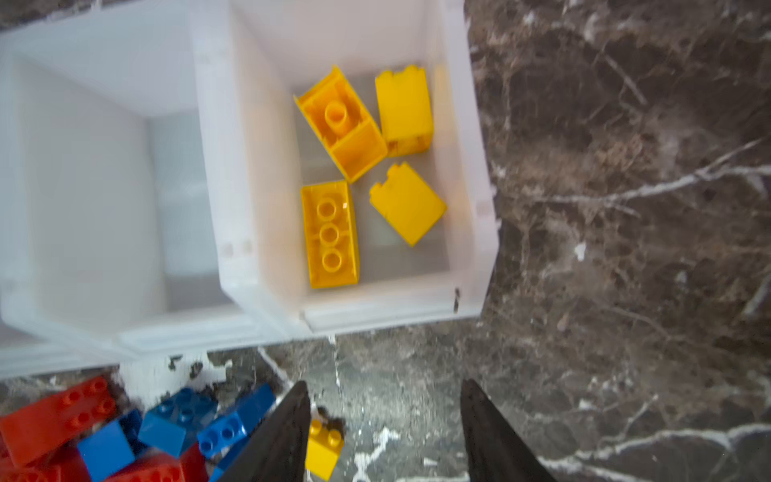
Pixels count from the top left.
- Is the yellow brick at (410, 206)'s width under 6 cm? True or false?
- True.
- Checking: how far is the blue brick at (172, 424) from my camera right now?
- 18.2 cm.
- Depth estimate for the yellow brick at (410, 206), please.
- 16.6 cm.
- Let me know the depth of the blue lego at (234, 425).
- 17.0 cm.
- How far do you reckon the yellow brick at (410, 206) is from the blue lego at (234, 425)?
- 17.0 cm.
